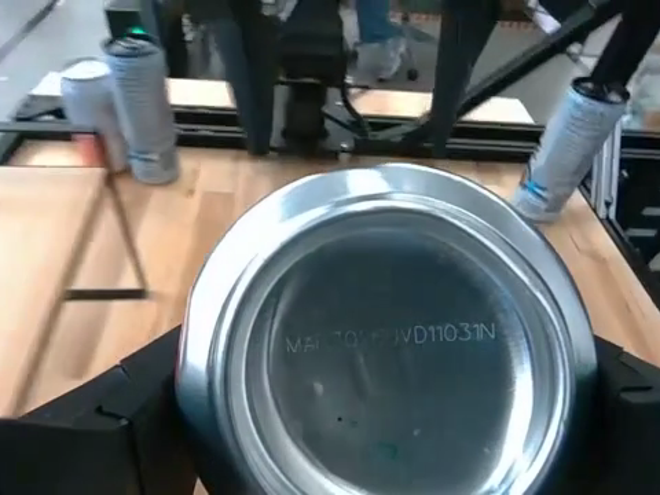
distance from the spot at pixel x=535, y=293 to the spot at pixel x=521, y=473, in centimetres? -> 3 cm.
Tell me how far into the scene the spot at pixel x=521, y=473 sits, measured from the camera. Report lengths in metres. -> 0.07 m.
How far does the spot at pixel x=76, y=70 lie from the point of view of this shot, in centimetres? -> 45 cm.
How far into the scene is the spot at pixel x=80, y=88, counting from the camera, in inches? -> 18 in.
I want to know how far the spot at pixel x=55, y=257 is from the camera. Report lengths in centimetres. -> 25 cm.
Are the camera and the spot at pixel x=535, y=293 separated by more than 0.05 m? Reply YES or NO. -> YES.
